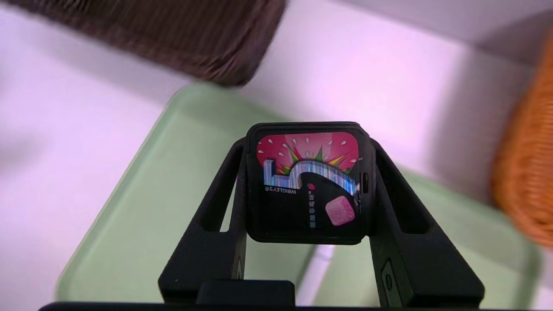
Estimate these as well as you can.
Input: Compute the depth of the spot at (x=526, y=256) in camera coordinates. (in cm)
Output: 24.2 cm
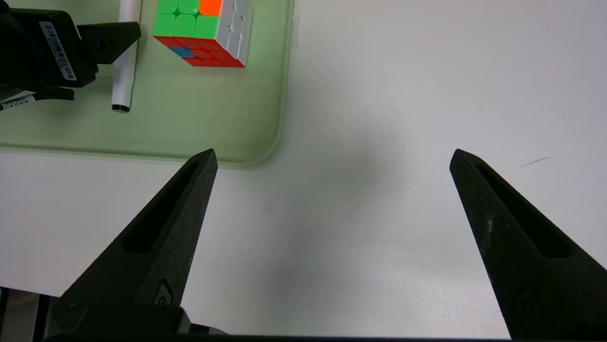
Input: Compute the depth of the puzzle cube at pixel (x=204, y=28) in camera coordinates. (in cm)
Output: 22.8 cm
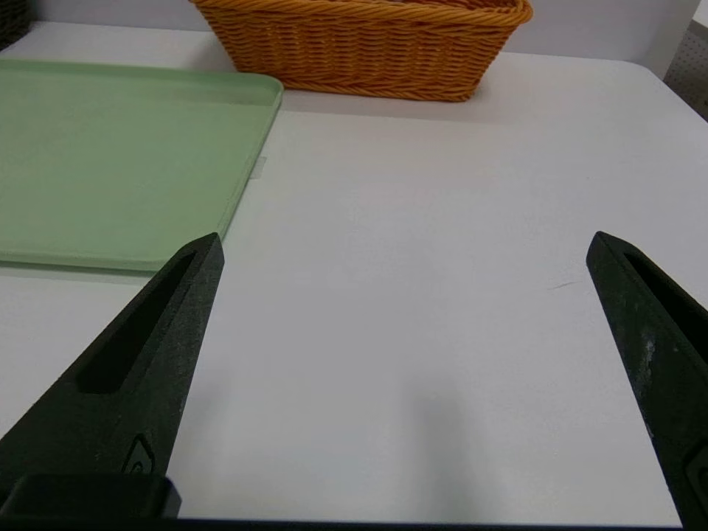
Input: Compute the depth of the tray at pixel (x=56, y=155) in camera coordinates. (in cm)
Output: 34.8 cm
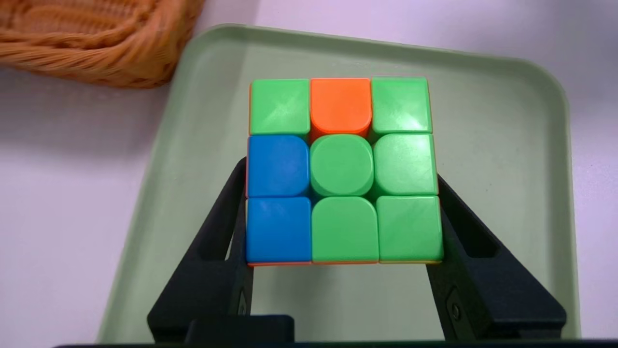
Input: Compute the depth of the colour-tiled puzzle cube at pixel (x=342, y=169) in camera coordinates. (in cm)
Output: 10.0 cm
